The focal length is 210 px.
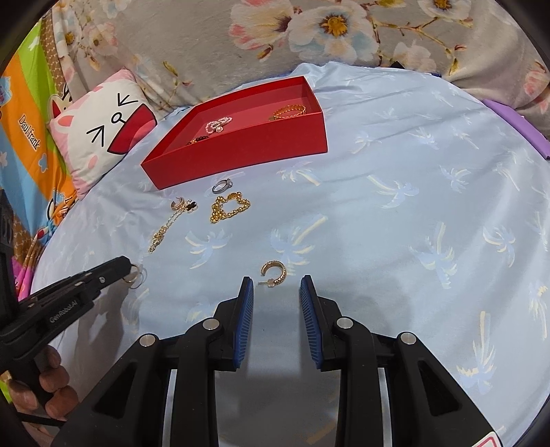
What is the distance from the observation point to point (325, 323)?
79 millimetres

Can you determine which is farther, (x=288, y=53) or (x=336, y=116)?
(x=288, y=53)

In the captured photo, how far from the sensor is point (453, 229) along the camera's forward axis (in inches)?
4.93

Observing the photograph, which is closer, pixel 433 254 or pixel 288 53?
pixel 433 254

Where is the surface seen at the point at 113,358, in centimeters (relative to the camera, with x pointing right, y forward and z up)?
(-14.5, 12.2, -11.3)

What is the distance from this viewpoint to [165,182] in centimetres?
26.2

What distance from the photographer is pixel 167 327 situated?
0.442 ft

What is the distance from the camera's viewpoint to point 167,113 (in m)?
0.602

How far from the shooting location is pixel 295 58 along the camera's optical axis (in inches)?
16.62

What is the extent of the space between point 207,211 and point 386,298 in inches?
7.06

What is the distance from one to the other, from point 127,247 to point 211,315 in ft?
0.522

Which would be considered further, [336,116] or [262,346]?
[336,116]

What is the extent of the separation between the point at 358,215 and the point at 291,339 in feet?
0.343

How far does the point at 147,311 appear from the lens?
0.486 ft

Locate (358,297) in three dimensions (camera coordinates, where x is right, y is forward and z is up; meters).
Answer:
(0.050, 0.120, -0.040)

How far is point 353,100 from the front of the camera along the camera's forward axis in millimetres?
309

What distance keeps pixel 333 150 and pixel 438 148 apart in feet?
0.448

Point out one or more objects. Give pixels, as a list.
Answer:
- gold hoop earring (273, 273)
